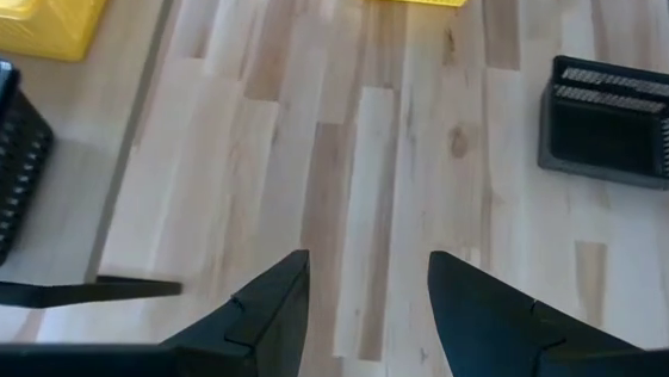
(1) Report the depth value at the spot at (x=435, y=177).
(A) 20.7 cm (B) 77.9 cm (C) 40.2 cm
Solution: C
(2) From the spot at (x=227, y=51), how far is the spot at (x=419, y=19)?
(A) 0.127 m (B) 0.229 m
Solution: B
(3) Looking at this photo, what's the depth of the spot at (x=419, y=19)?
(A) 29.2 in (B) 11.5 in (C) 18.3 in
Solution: C
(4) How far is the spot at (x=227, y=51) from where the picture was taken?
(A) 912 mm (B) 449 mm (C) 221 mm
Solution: B
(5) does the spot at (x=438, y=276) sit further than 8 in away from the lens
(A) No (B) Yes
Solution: A
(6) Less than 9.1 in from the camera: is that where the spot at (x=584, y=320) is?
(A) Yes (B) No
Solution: B
